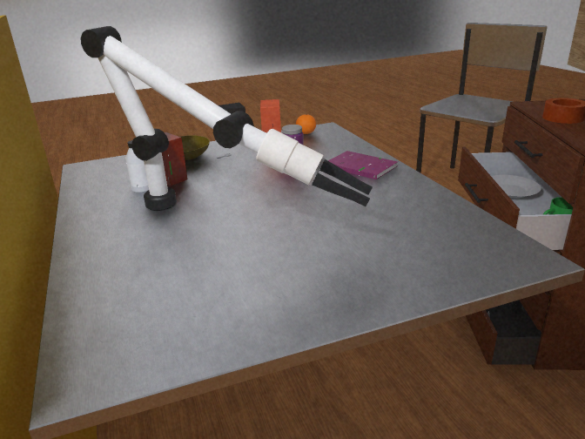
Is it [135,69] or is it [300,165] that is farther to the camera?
[135,69]

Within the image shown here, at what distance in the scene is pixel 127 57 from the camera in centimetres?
106.1

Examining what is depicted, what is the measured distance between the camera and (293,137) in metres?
1.442

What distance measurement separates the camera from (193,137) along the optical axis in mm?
1628

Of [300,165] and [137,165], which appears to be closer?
[300,165]

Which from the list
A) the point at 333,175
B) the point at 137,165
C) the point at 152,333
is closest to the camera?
the point at 152,333

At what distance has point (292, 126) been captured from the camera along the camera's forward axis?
1.464 metres

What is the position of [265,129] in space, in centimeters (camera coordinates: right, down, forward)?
(-8.5, -27.9, 151.0)

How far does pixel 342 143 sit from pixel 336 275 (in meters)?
0.780

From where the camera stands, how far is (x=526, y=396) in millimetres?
1490

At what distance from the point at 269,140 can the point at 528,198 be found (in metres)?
1.108

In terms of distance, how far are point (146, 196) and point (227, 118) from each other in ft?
1.215

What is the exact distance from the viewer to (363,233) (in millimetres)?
1086

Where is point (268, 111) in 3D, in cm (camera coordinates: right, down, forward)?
(-7.3, -33.0, 148.4)

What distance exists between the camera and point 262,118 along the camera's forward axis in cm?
149.3

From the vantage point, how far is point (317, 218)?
1.157 m

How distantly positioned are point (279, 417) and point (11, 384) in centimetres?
87.0
